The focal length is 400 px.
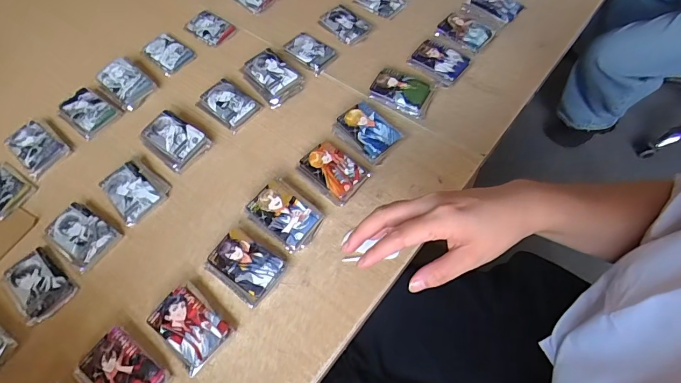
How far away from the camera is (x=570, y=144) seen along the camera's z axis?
1673 millimetres

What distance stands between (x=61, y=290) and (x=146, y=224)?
0.125m

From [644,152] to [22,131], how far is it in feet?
6.889

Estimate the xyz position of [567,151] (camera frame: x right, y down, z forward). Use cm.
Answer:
(95.9, -16.9, 168.9)

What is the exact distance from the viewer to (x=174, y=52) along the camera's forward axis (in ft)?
2.331

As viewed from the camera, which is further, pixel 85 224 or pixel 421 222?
pixel 85 224

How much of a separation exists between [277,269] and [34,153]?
427mm

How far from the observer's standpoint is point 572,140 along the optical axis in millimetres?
1669

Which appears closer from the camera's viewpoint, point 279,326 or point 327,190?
point 279,326

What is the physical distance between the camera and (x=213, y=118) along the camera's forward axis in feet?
2.060

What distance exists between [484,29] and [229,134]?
50.7 cm

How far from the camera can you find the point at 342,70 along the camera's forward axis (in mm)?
699

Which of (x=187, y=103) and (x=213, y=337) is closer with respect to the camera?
(x=213, y=337)

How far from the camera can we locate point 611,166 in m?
1.754

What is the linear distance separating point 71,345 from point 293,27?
2.112 feet

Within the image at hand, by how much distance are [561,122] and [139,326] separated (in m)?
1.668

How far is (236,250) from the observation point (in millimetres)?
499

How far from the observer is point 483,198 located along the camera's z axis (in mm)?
385

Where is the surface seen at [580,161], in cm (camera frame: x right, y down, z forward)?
(104.0, -13.2, 173.7)

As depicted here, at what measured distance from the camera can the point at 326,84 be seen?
0.678m

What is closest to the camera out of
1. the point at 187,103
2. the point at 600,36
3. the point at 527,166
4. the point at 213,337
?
the point at 213,337

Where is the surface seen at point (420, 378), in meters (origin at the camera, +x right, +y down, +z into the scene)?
(0.111, 0.259, 0.555)

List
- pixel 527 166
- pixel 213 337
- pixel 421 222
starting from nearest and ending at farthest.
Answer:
pixel 421 222, pixel 213 337, pixel 527 166
